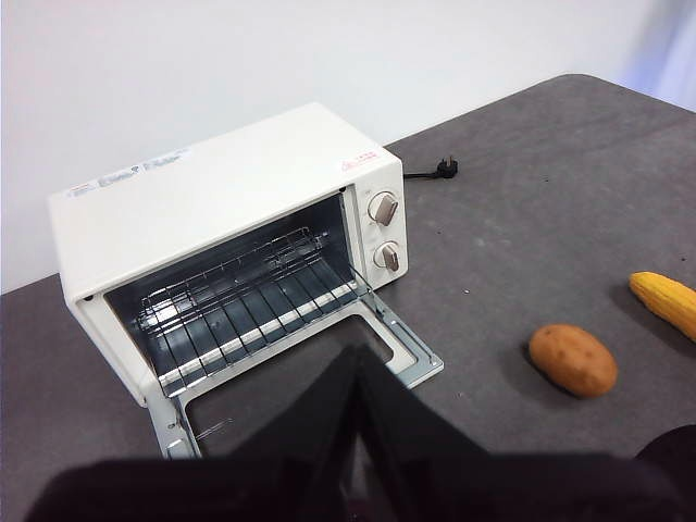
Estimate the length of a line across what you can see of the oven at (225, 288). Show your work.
Physical span ≈ 36.1 cm
Edges: (86, 332), (406, 232)
Apparent span = √((406 − 86)² + (332 − 232)²) = 335 px
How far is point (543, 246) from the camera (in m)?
0.71
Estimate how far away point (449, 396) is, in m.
0.55
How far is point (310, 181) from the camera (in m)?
0.53
